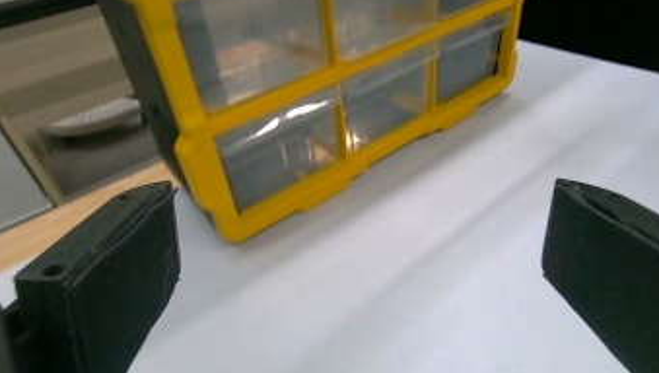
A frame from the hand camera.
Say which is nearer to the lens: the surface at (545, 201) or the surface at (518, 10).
surface at (545, 201)
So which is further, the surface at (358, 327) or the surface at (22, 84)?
surface at (22, 84)
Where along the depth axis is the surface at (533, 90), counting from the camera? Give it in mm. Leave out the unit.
519
